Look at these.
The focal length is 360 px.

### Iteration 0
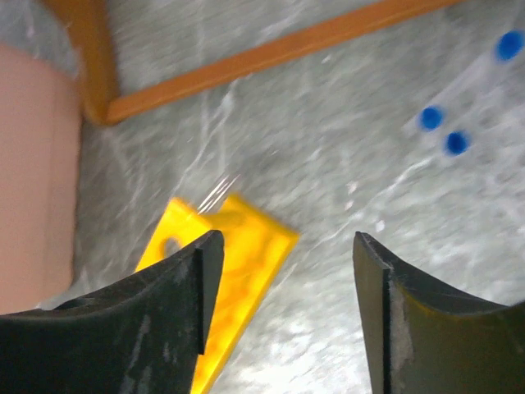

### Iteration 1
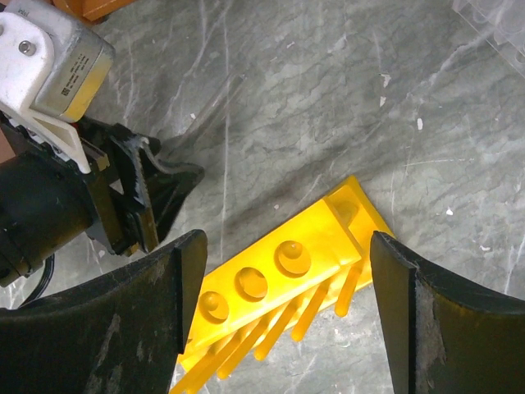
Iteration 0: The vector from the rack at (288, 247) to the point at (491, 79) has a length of 21.3 centimeters.
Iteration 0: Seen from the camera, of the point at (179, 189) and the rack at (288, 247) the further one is the point at (179, 189).
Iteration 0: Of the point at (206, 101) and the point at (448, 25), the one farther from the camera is the point at (206, 101).
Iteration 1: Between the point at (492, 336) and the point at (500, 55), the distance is 23.9 centimeters.
